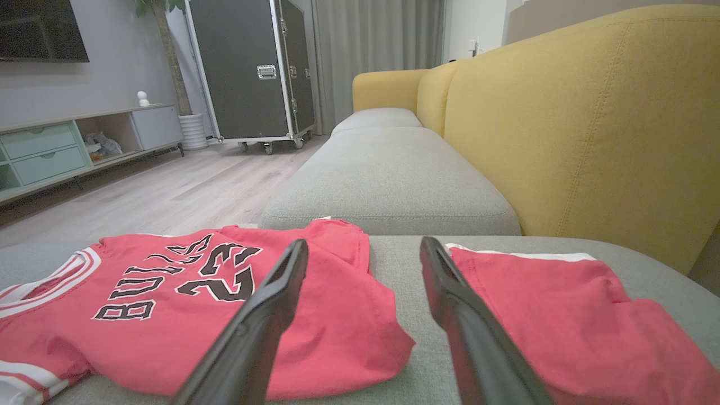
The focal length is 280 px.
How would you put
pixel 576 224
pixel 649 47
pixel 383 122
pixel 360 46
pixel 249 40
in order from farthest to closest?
pixel 360 46 → pixel 249 40 → pixel 383 122 → pixel 576 224 → pixel 649 47

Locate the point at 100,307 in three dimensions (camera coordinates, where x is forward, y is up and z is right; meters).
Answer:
(0.262, -0.081, -0.252)

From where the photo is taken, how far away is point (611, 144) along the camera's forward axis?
0.416 m

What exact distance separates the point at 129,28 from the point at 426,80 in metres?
2.716

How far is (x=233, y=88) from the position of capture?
2.331 m

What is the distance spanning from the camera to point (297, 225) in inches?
22.29

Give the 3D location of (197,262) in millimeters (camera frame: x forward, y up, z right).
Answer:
(335, -45, -197)

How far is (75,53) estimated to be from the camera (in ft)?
6.245

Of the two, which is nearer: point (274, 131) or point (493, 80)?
point (493, 80)

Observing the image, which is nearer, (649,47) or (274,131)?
(649,47)

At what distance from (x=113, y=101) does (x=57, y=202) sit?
1.089 meters

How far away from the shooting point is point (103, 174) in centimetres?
228.3

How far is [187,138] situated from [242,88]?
38.70 inches

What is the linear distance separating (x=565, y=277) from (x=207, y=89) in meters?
2.842

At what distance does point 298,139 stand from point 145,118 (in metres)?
1.248

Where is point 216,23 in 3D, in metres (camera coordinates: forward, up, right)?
(2.130, 1.590, -1.129)

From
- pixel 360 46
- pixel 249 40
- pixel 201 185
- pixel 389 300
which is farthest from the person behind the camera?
pixel 360 46

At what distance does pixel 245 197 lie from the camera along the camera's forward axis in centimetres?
161.0

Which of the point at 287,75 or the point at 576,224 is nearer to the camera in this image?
the point at 576,224

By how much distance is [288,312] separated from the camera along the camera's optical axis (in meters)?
0.083

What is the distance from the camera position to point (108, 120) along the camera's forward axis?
7.031ft

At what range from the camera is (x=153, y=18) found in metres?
2.667

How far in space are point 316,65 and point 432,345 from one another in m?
3.584
